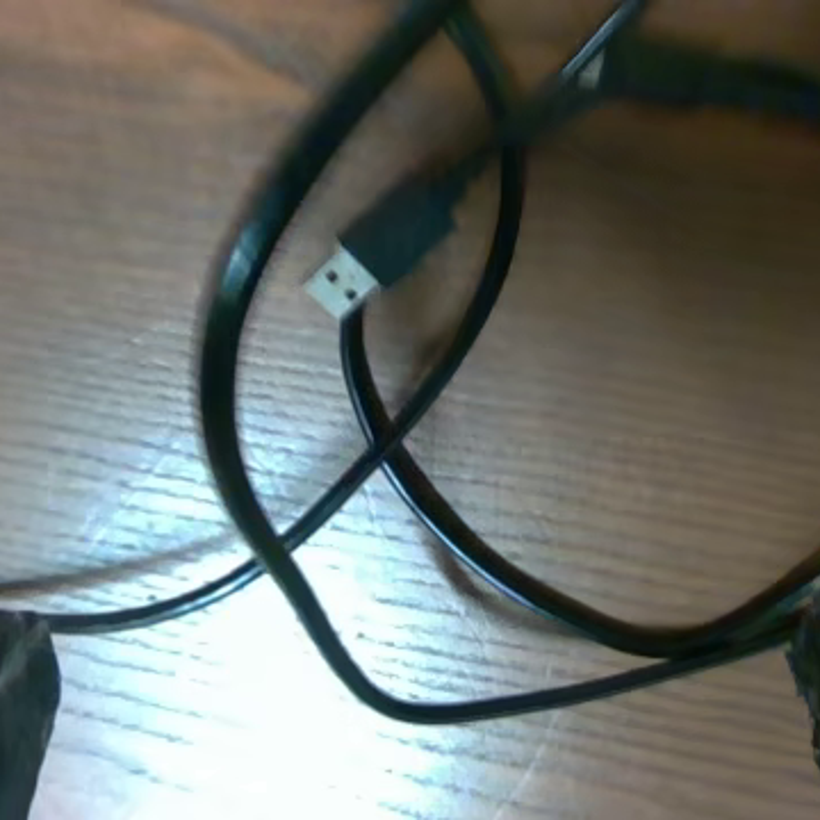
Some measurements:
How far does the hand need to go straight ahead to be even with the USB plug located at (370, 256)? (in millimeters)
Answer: 87mm.
